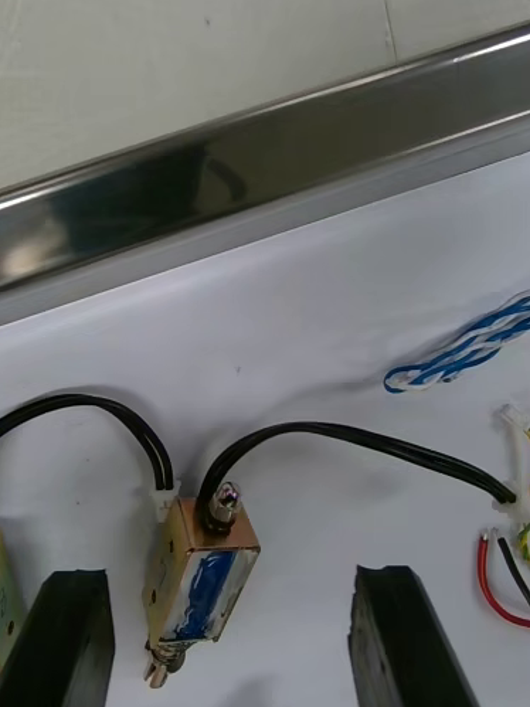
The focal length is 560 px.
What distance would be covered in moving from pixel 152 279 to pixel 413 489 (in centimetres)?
8.0

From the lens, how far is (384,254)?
112mm

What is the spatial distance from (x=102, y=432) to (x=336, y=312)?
0.05 metres

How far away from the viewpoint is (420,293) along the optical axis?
0.12m

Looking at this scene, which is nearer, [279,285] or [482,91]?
[482,91]

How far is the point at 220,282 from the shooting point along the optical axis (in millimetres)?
106

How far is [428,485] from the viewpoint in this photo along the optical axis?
0.14 metres

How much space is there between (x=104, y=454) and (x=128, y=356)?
0.02m

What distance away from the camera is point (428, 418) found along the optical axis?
13.0cm

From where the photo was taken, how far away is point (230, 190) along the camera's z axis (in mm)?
73

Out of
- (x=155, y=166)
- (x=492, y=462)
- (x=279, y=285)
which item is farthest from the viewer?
(x=492, y=462)

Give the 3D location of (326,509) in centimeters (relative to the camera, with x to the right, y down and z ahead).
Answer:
(1.4, 3.6, 13.3)

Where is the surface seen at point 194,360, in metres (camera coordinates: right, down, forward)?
(-0.014, 0.001, 0.111)

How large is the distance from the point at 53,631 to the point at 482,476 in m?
0.10

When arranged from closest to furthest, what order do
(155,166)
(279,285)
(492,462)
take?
1. (155,166)
2. (279,285)
3. (492,462)

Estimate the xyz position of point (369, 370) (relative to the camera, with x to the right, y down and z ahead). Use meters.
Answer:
(0.022, 0.004, 0.121)

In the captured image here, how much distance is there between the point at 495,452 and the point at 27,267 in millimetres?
116

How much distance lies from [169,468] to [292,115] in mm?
74

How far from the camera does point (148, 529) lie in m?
0.12

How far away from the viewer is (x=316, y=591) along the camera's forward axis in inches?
5.58

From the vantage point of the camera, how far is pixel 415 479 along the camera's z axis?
0.446 ft

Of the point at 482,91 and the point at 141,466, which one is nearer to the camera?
the point at 482,91

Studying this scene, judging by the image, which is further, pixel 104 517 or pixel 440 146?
pixel 104 517
